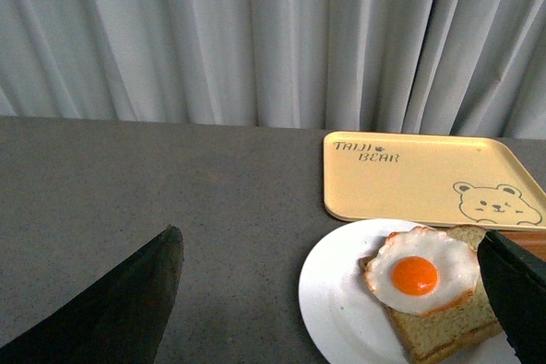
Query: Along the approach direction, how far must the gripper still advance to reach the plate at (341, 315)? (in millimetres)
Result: About 154 mm
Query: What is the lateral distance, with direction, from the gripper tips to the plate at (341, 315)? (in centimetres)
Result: Right 3.7 cm
